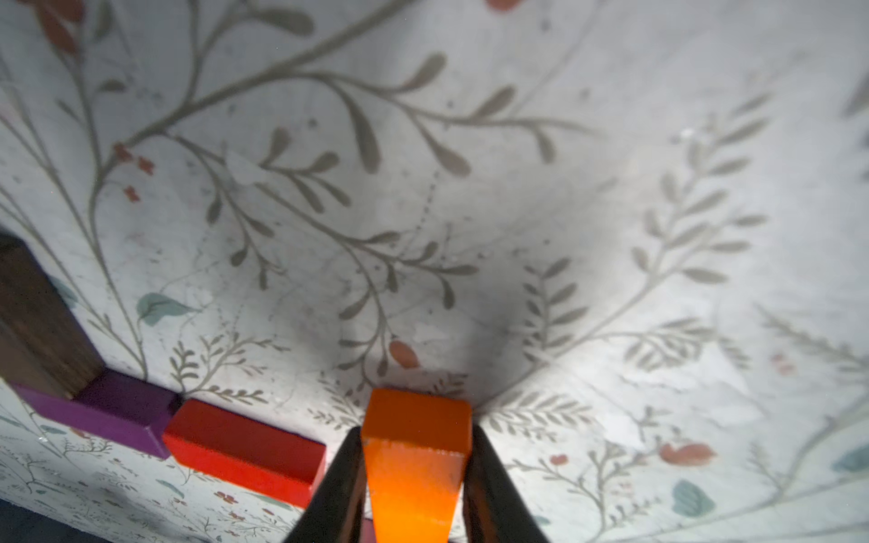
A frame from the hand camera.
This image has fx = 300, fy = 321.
**Question:** Are the gripper and the purple bar seen at (122, 410) aligned to within 0.05 meters? Return JSON.
**Answer:** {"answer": false}

**Question:** From the tips of the fingers, how far forward along the approach axis is the purple bar seen at (122, 410)? Report lengths in m. Return JSON.
**Answer:** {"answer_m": 0.018}

